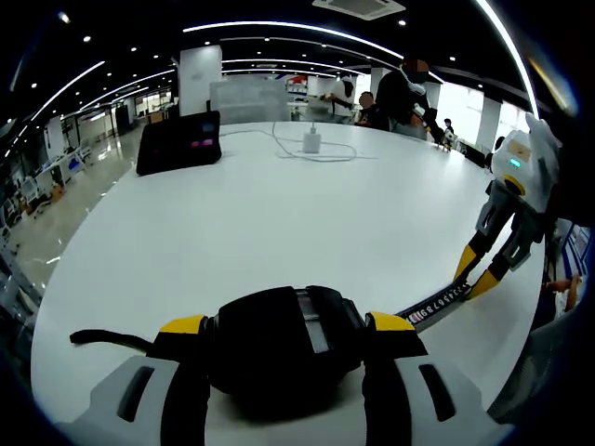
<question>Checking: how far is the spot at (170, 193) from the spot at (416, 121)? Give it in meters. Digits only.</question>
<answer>1.599</answer>
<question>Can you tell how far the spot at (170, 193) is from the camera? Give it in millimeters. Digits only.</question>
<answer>322</answer>
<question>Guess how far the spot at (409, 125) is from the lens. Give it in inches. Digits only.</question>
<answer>47.2</answer>
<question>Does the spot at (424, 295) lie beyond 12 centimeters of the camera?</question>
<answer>Yes</answer>
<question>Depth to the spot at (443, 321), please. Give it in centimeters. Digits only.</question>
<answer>14.6</answer>
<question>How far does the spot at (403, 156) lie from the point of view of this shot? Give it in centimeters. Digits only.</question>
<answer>64.4</answer>
